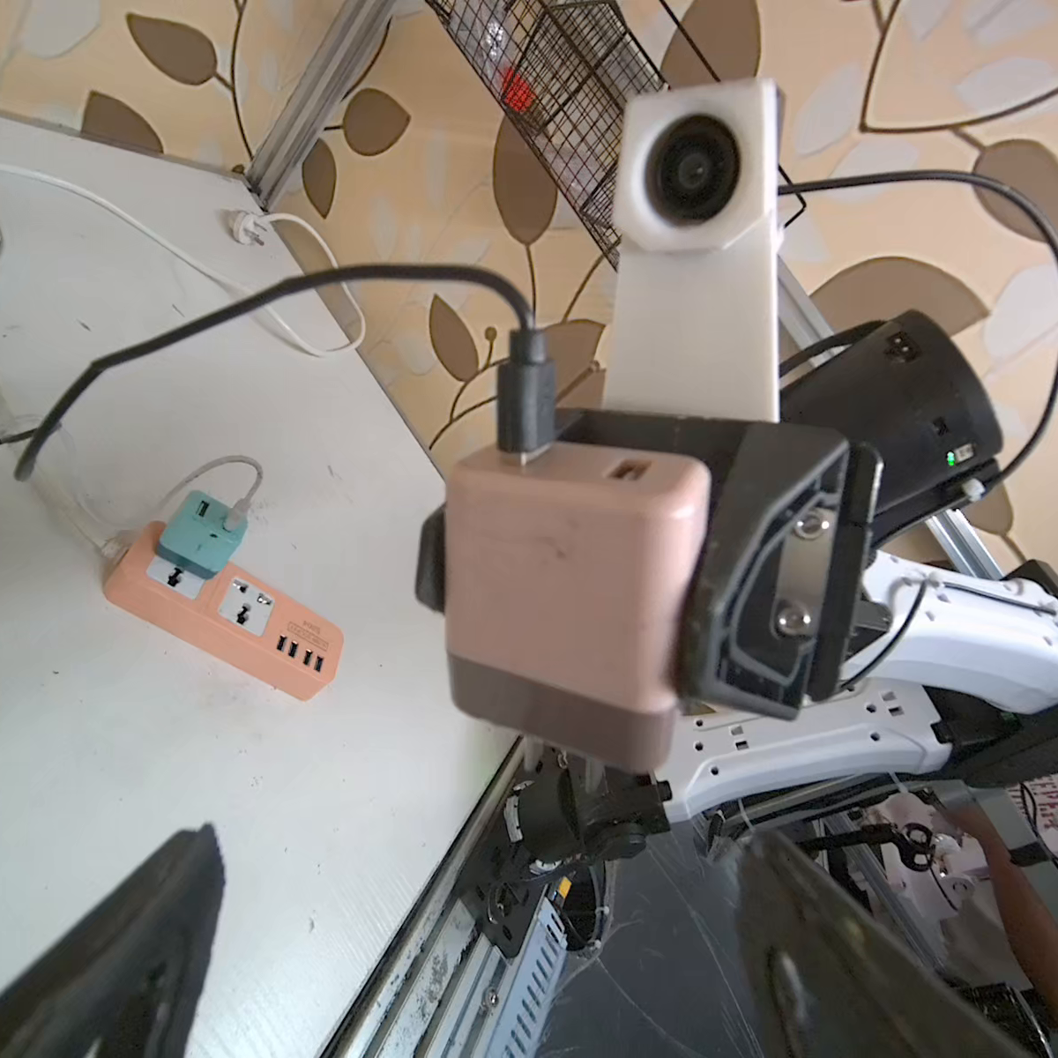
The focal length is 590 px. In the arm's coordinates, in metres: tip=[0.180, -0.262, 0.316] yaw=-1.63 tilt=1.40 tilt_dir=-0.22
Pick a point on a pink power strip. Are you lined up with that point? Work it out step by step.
Pink power strip: at (231, 614)
Where the gripper would land if lowered straight down: below the picture
Gap right in the picture ~ 0.017 m
Gap up in the picture ~ 0.230 m
Picture right, in the arm's axes = (cos(yaw), sin(yaw)) = (cos(-1.63), sin(-1.63)) = (-0.059, -0.998)
Picture up, in the arm's axes = (-sin(yaw), cos(yaw)) = (0.998, -0.059)
Move = gap right * picture right + gap up * picture up = 0.017 * (-0.059, -0.998) + 0.230 * (0.998, -0.059) = (0.229, -0.031) m
Target = tip + move = (0.180, -0.262) + (0.229, -0.031) = (0.409, -0.293) m
Distance to move = sqrt(0.229**2 + (-0.031)**2) = 0.231 m
Lined up (within 0.02 m)? 0.231 >= 0.02, so no
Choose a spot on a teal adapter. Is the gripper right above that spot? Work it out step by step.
Teal adapter: at (202, 538)
Where the gripper would land if lowered straight down: below the picture
Gap right in the picture ~ -0.026 m
Gap up in the picture ~ 0.240 m
Picture right, in the arm's axes = (cos(yaw), sin(yaw)) = (cos(-1.63), sin(-1.63)) = (-0.059, -0.998)
Picture up, in the arm's axes = (-sin(yaw), cos(yaw)) = (0.998, -0.059)
Move = gap right * picture right + gap up * picture up = -0.026 * (-0.059, -0.998) + 0.240 * (0.998, -0.059) = (0.241, 0.012) m
Target = tip + move = (0.180, -0.262) + (0.241, 0.012) = (0.421, -0.250) m
Distance to move = sqrt(0.241**2 + 0.012**2) = 0.241 m
Lined up (within 0.02 m)? 0.241 >= 0.02, so no
